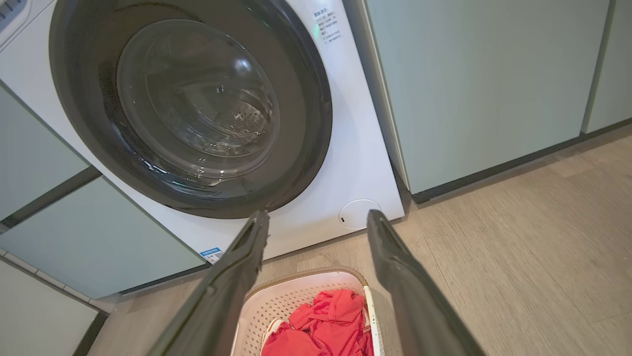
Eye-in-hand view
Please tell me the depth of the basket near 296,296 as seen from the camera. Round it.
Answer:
54 cm
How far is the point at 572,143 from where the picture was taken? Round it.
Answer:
58 cm
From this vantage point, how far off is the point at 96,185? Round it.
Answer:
58 cm
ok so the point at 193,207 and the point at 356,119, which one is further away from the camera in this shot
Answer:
the point at 193,207
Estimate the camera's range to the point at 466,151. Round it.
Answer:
57 cm
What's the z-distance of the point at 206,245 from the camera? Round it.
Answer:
71 cm
